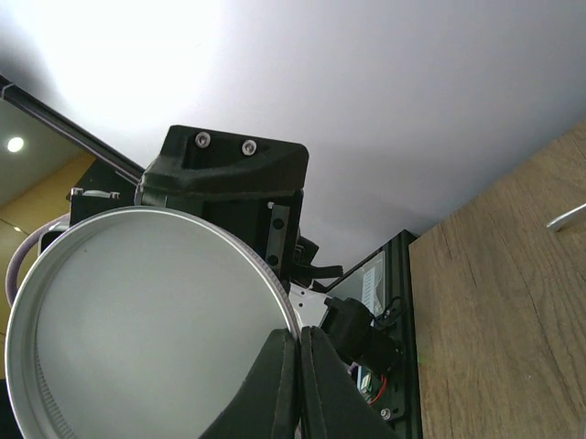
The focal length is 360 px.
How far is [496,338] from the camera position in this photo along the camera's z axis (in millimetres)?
441

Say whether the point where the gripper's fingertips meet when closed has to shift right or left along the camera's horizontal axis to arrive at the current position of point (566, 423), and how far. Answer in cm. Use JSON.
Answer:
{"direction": "right", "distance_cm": 25.5}

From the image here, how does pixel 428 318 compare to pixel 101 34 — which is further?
pixel 101 34

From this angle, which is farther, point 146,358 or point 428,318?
point 428,318

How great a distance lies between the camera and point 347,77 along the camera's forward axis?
62.4 centimetres

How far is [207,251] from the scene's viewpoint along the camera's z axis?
98 millimetres

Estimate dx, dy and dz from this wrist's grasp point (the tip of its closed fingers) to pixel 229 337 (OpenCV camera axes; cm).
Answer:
(-1.9, -0.2, 0.2)

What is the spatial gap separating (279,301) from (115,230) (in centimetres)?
5.0

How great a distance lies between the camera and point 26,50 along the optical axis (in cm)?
72.2

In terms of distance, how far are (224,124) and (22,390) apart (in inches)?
26.80

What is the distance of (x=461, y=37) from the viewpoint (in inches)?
21.73

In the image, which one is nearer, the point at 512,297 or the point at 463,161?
the point at 512,297

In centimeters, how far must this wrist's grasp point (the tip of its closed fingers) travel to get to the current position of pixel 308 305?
44.3

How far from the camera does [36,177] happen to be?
208.3 centimetres

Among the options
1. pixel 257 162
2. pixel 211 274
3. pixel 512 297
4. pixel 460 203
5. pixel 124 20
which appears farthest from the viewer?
pixel 460 203

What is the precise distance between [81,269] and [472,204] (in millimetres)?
662

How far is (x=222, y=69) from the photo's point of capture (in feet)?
2.162

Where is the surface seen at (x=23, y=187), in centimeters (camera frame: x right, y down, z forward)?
(-155.3, -18.3, 204.8)

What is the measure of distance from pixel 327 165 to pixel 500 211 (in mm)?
328

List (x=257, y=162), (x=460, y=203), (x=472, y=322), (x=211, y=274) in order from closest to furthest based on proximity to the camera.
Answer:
(x=211, y=274) → (x=257, y=162) → (x=472, y=322) → (x=460, y=203)

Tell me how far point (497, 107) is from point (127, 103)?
27.98 inches

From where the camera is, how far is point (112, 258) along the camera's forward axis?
3.93 inches

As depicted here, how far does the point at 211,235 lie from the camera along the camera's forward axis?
9.7 centimetres

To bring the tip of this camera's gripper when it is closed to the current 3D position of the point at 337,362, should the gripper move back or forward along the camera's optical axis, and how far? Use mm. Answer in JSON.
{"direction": "back", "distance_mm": 24}

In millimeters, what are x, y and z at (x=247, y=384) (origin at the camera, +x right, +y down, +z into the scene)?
(-8, 29, 63)

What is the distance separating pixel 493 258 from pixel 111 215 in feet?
1.809

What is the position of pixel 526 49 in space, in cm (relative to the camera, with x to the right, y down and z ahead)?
(36.2, -26.1, 54.3)
